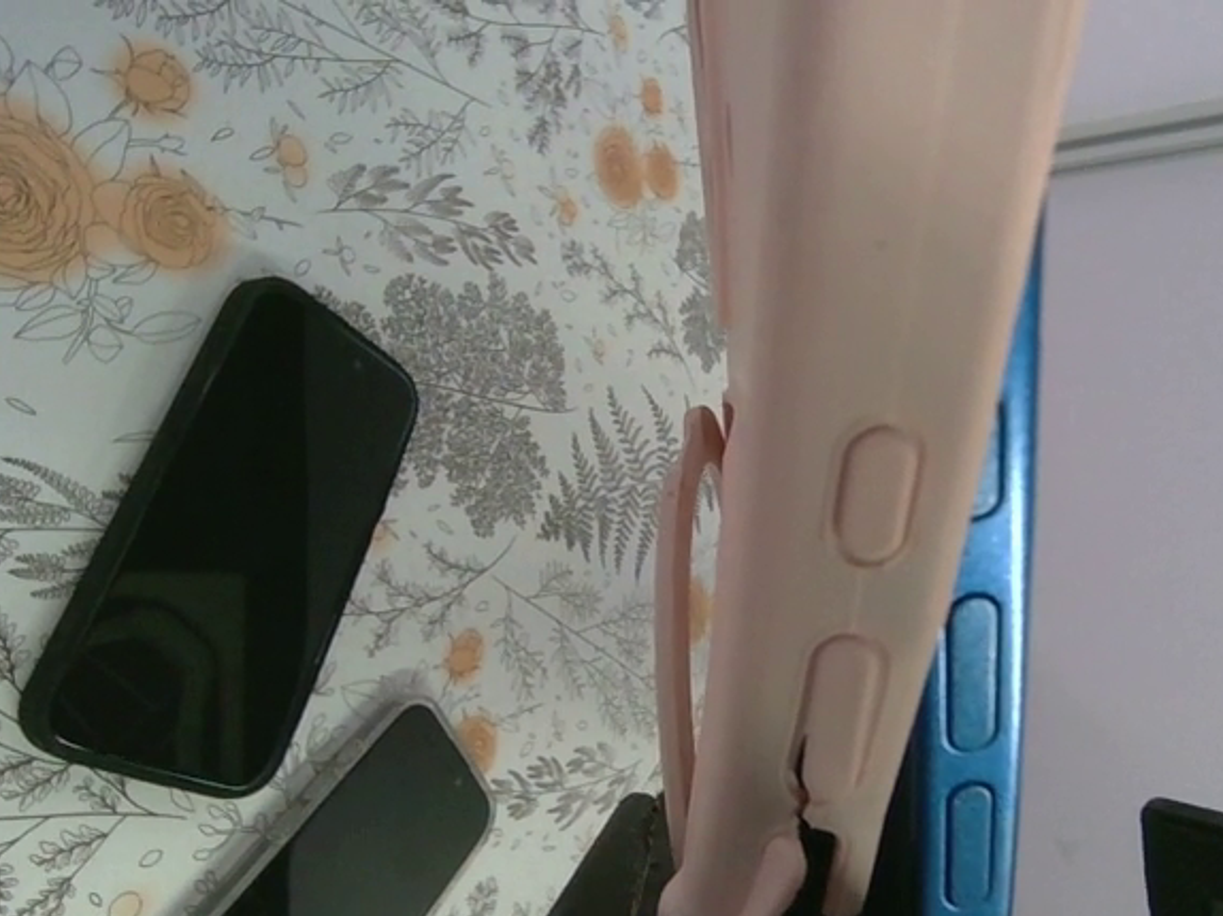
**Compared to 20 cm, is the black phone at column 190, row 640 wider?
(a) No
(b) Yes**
(a) No

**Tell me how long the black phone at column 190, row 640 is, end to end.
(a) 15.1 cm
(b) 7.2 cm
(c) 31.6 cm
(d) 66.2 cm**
(a) 15.1 cm

